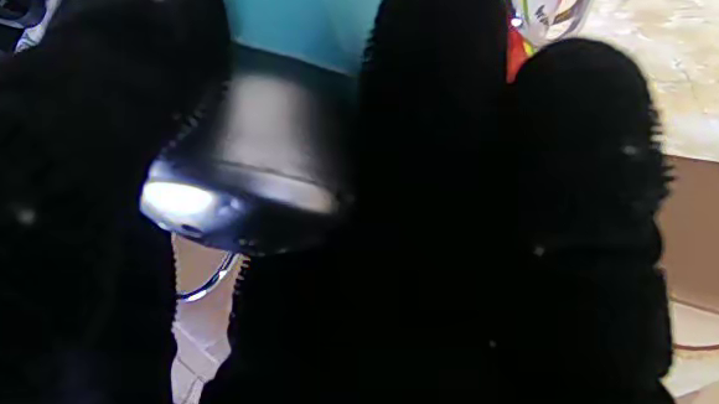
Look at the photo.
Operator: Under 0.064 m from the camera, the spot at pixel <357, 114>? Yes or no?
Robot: no
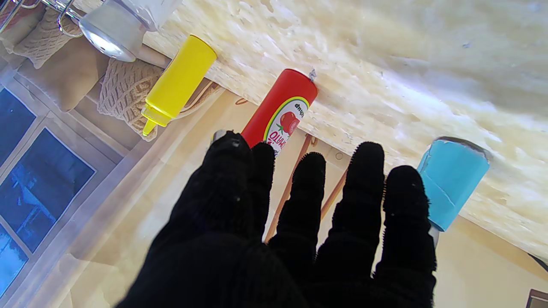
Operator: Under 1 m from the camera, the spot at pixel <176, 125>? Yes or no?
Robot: yes
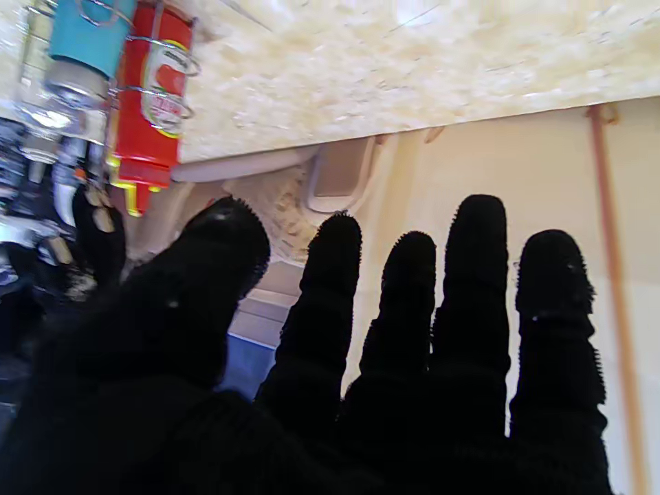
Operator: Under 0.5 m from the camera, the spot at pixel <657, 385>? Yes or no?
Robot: yes
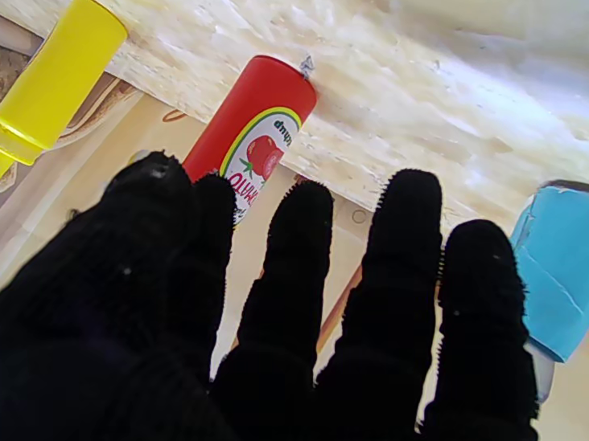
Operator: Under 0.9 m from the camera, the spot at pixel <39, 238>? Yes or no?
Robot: yes
